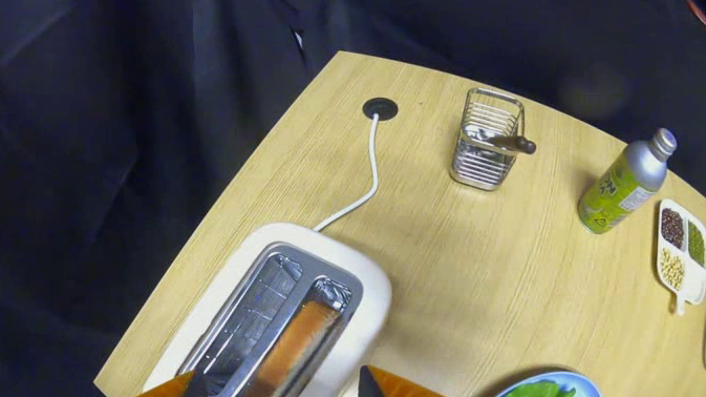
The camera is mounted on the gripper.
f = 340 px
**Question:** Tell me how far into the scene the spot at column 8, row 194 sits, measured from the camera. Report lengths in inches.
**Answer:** It's about 13.9 inches away.

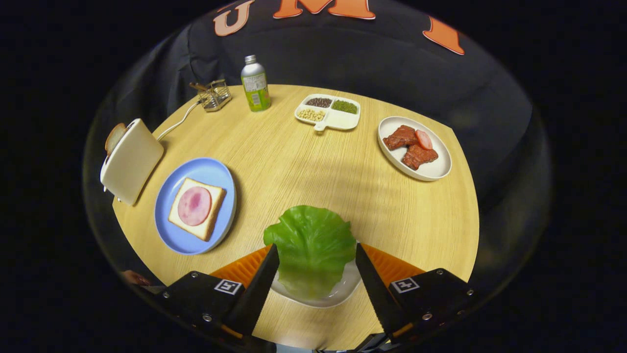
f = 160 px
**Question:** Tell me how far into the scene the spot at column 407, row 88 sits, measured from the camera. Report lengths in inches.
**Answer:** It's about 16.2 inches away.

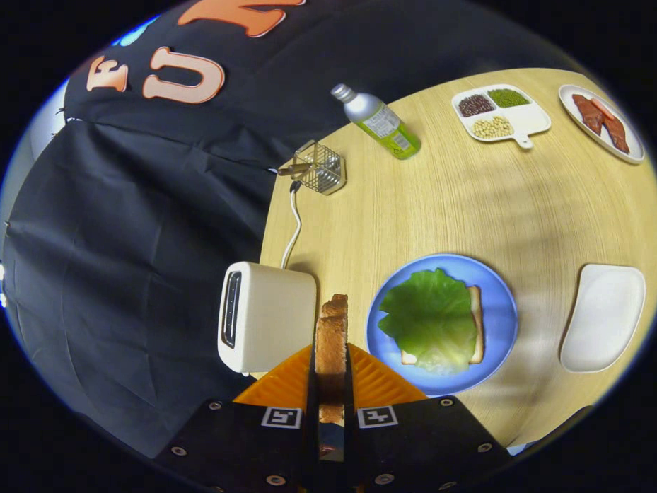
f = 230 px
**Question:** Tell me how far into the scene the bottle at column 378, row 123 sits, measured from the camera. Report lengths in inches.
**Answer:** It's about 12.0 inches away.

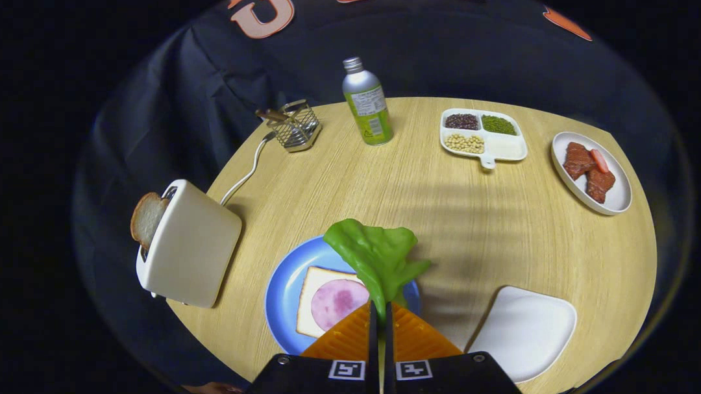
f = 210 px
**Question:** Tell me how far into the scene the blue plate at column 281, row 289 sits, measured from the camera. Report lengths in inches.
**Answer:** It's about 10.4 inches away.

